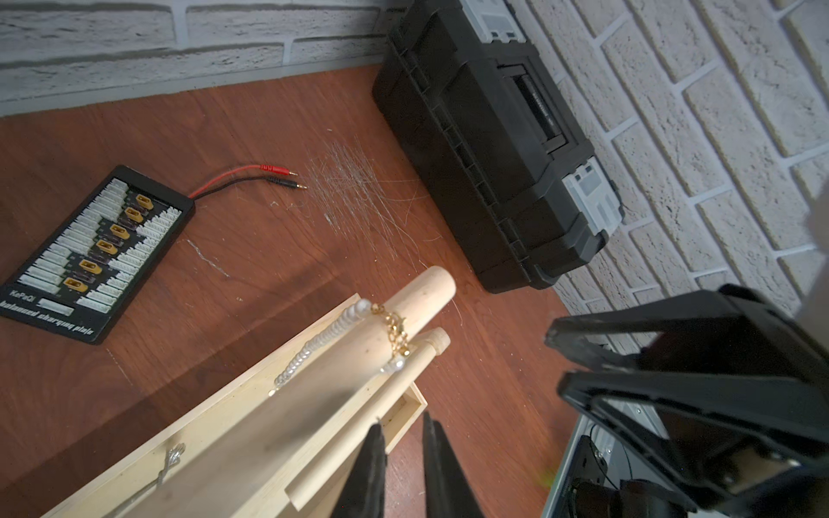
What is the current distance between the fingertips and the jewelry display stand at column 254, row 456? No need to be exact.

2 in.

